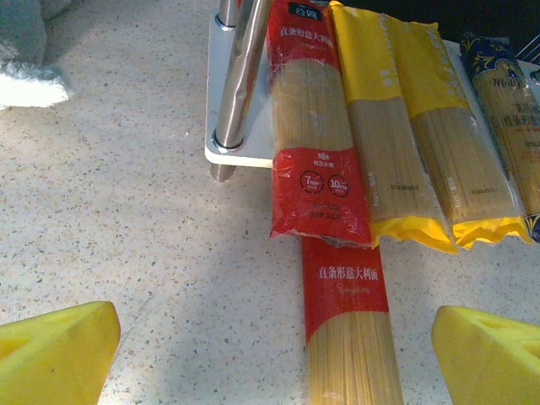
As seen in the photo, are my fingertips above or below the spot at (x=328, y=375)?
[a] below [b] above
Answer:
[b]
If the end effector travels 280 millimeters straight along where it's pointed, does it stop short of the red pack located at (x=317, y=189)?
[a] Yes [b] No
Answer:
[b]
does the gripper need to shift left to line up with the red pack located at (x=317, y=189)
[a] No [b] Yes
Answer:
[a]
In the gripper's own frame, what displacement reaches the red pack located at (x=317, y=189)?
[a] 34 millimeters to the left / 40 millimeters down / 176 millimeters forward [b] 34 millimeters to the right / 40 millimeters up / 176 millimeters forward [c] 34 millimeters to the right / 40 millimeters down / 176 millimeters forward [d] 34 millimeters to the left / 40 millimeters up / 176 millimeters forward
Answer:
[c]
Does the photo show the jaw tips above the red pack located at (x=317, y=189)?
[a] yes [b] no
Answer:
[b]
